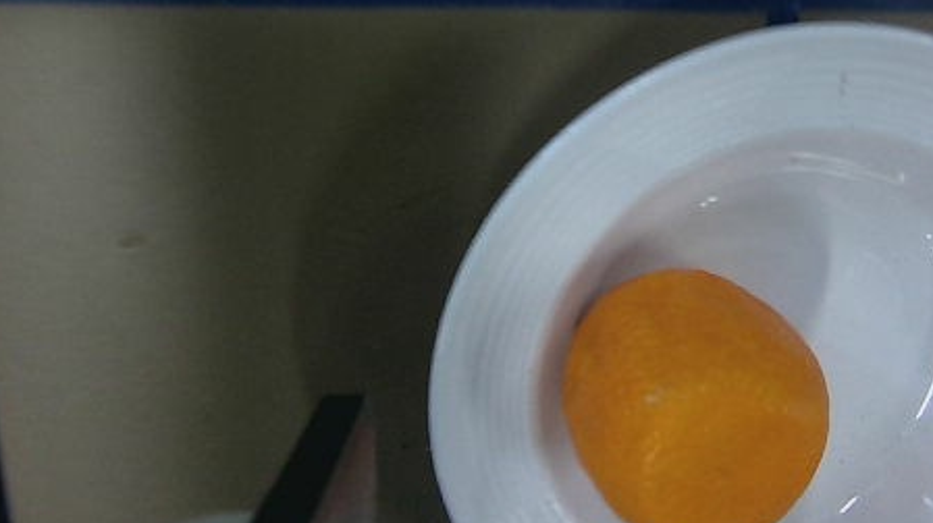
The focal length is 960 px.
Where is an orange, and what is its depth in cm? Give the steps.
Position in the image: (695, 395)
Edge pixels: (592, 307), (790, 505)
Apparent size = sqrt((790 - 592)**2 + (505 - 307)**2) = 280 px
Actual size ~ 7.4 cm
Distance from the camera = focal length * actual size / apparent size = 960 * 7.4 / 280 = 25.4 cm
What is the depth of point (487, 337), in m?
0.268
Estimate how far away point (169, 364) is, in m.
0.294
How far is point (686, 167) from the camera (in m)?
0.266
